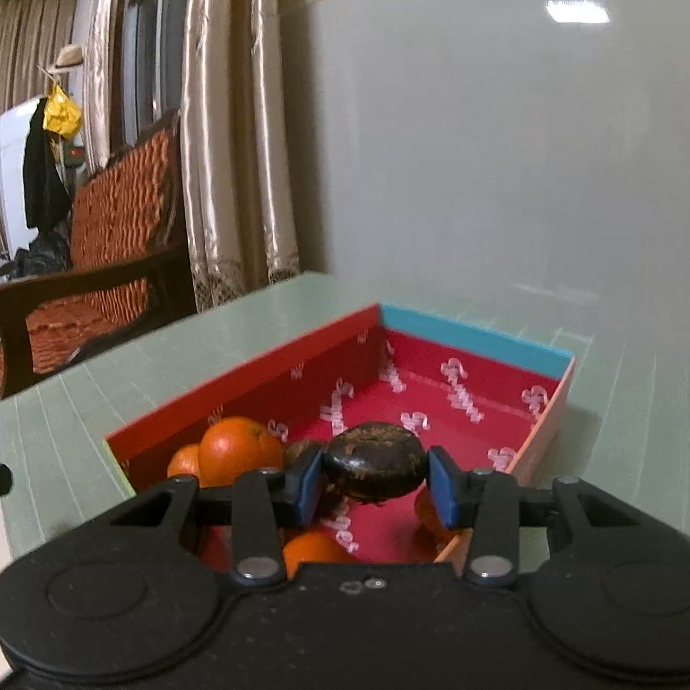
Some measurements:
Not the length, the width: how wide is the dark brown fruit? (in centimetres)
3.2
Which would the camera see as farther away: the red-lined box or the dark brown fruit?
red-lined box
